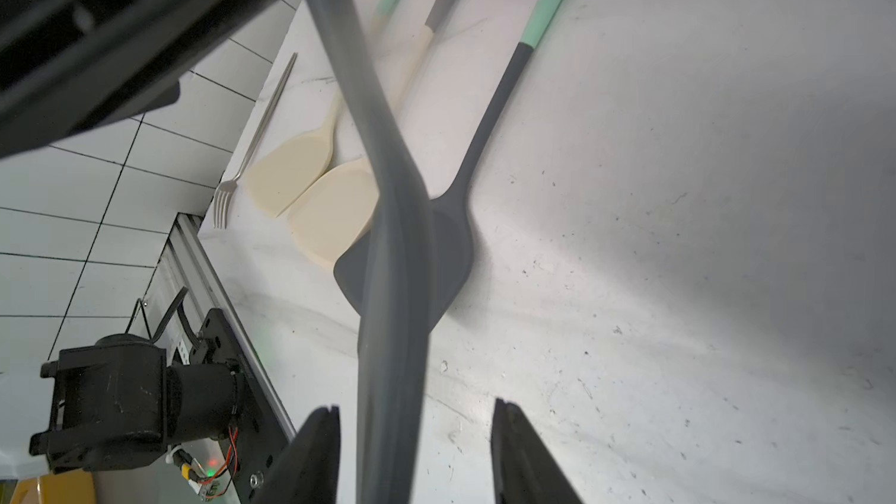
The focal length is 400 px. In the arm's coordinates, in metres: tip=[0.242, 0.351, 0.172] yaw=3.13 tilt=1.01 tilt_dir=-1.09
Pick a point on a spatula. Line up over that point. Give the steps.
Spatula: pixel (449, 206)
Going straight down, the gripper lands at: (591, 396)
Gap right in the picture ≈ -0.076 m
Gap up in the picture ≈ 0.114 m
Picture right, in the arm's axes = (cos(yaw), sin(yaw)) = (cos(3.13), sin(3.13)) = (-1.000, 0.012)
Picture up, in the arm's axes = (-sin(yaw), cos(yaw)) = (-0.012, -1.000)
Move = gap right * picture right + gap up * picture up = -0.076 * (-1.000, 0.012) + 0.114 * (-0.012, -1.000) = (0.075, -0.115) m
New position = tip + move = (0.242, 0.351) + (0.075, -0.115) = (0.317, 0.236) m
Length of the move = sqrt(0.075^2 + (-0.115)^2) = 0.137 m
Already lined up (within 0.02 m)? 0.137 >= 0.02, so no
